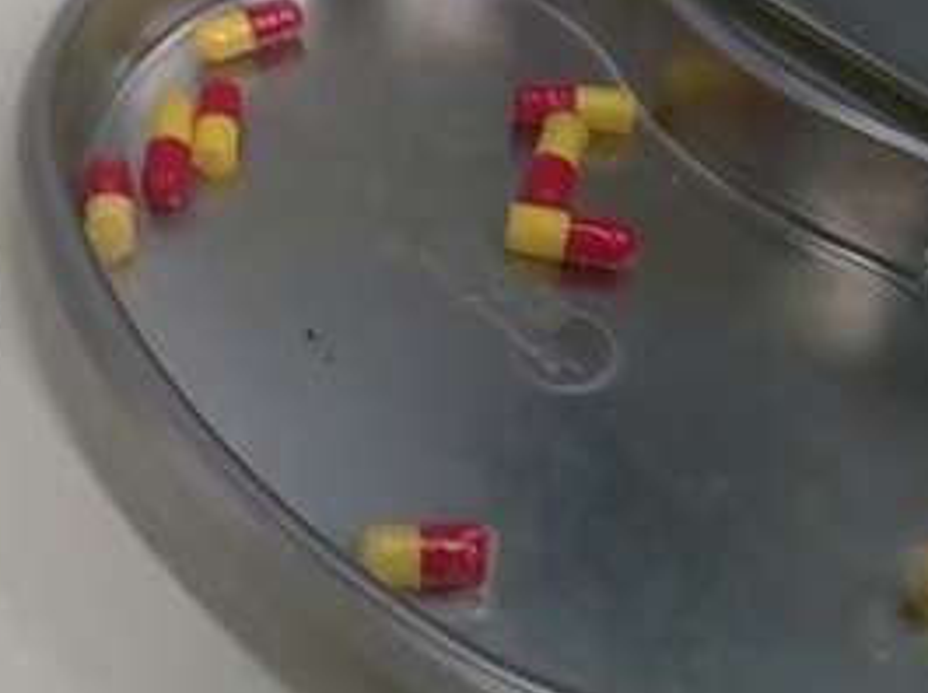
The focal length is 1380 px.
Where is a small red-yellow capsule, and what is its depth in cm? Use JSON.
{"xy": [597, 246], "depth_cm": 21.0}
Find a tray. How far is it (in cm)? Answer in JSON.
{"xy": [705, 442], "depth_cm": 18.9}
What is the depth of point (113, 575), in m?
0.171
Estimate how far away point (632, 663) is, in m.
0.163
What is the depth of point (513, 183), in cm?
22.5
